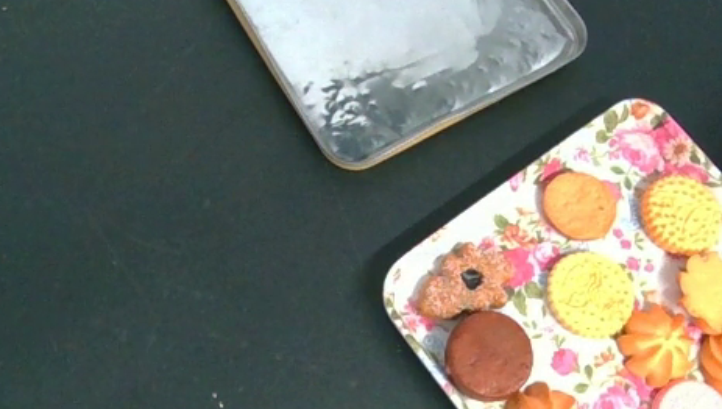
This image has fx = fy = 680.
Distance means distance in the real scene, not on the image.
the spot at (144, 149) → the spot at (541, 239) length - 22.1 centimetres
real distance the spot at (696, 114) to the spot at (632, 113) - 4.9 centimetres
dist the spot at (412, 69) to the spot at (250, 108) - 9.7 centimetres
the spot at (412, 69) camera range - 40.5 centimetres
